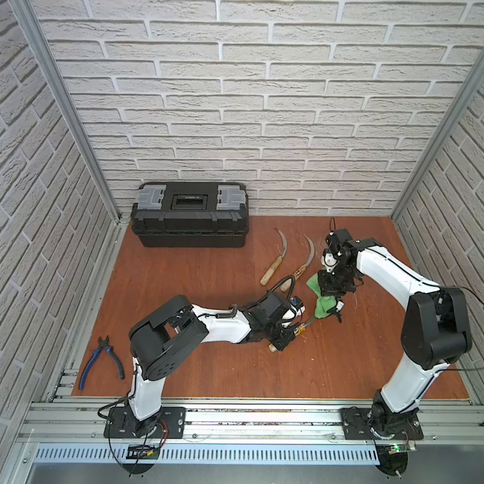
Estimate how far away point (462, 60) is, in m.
0.81
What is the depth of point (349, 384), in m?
0.82
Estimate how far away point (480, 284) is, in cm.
82.0
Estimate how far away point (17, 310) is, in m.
0.72
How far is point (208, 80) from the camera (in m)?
0.86
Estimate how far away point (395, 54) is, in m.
0.80
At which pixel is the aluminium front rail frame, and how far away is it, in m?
(225, 441), 0.741 m
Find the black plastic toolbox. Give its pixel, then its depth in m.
(164, 214), 0.997 m
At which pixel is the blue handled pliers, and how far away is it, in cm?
(102, 345), 87.2 cm
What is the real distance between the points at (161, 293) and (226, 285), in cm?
22.7
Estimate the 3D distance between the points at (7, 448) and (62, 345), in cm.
27.7
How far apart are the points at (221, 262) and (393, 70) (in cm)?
80.3
